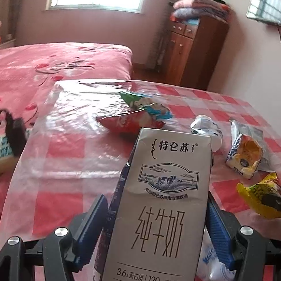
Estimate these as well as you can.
### Which is closer to where the photo was taken from, the table near <70, 165> or the spot at <156, 37>? Answer in a sentence.
The nearer one is the table near <70, 165>.

### Which is closer to where the photo was taken from, the silver milk carton near <156, 222> or the spot at <159, 81>? Answer in a sentence.
The nearer one is the silver milk carton near <156, 222>.

### Which is closer to where the photo was taken from, the spot at <274, 83> or the spot at <44, 203>? Answer in a sentence.
The nearer one is the spot at <44, 203>.

### Which is closer to where the photo was taken from, the spot at <119, 86> or the spot at <130, 33>? Answer in a sentence.
The nearer one is the spot at <119, 86>.

### What's the range from the camera to the spot at <206, 82>, in m? Tell me briefly.
Estimated at 1.636 m.

